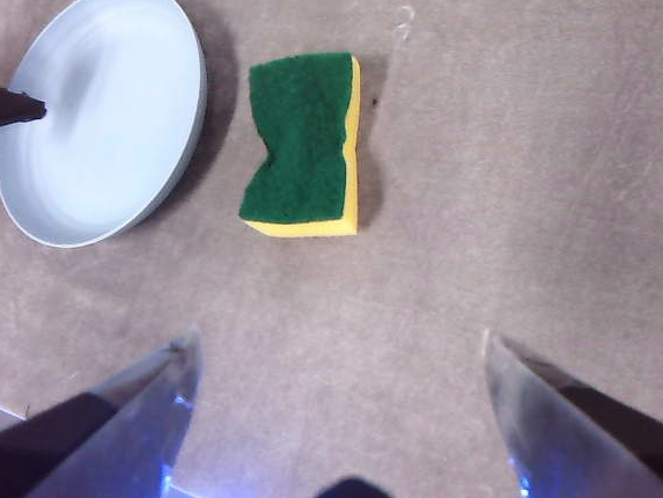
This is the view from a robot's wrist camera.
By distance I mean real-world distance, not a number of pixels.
Q1. Calculate the distance from the spot at x=248, y=459 to the spot at x=506, y=185. Roughly is fine.
A1. About 8 inches.

Q2. closest to cam between the spot at x=248, y=459 and the spot at x=117, y=449?
A2. The spot at x=117, y=449, I think.

Q3. In this image, which is closer: the spot at x=506, y=185 or the spot at x=184, y=476?
A3. Going with the spot at x=506, y=185.

Q4. distance from camera to the spot at x=643, y=177? Roughly is fine.
A4. I'd estimate 10 inches.

Q5. Let me know the depth of the spot at x=611, y=287. Roughly is fine.
A5. Estimated at 10 inches.

Q6. Estimate depth: the spot at x=299, y=178. Roughly is fine.
A6. Looks like 11 inches.

